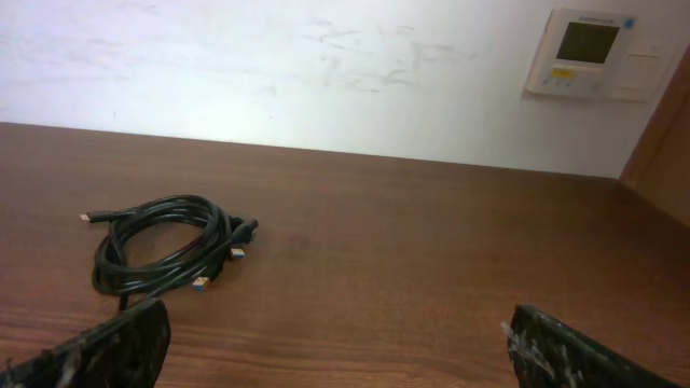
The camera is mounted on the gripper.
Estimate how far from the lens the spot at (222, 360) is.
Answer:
0.261 meters.
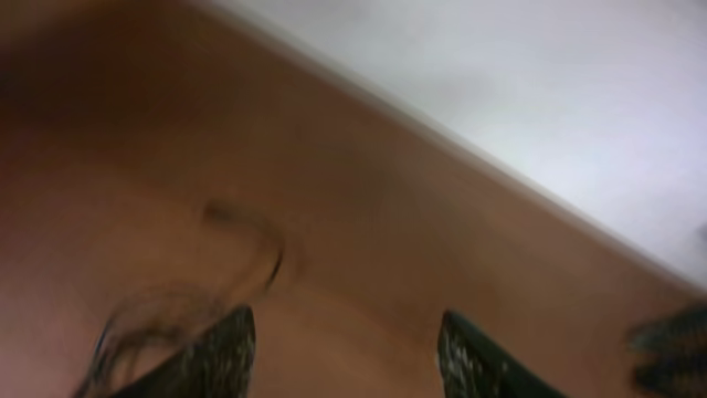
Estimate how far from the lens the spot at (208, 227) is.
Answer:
0.480 meters.
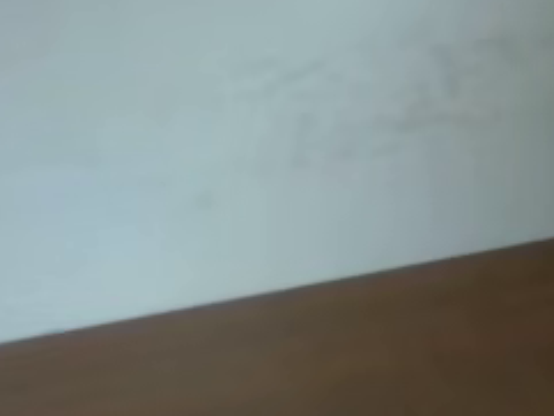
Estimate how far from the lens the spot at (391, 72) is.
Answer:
0.618 meters.
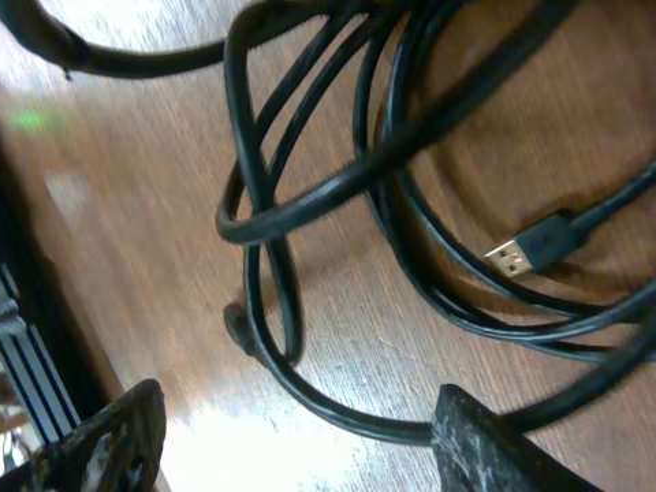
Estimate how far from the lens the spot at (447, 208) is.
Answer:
0.178 meters.
